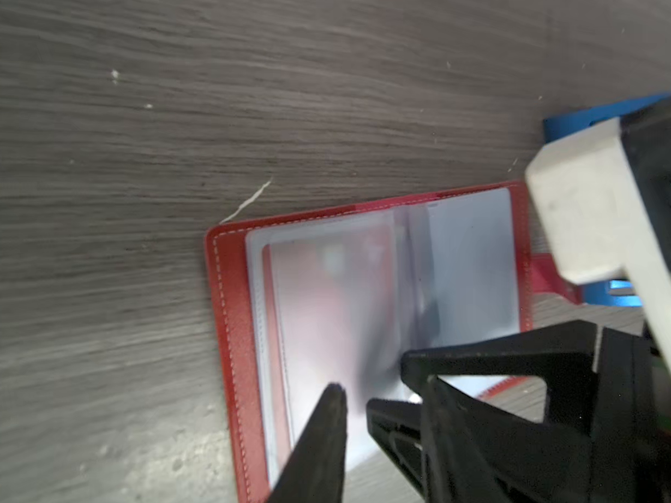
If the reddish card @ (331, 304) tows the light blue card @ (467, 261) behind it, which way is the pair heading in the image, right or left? Left
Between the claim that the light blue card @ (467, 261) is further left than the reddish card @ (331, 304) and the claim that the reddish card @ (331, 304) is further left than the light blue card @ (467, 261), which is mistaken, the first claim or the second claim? The first claim
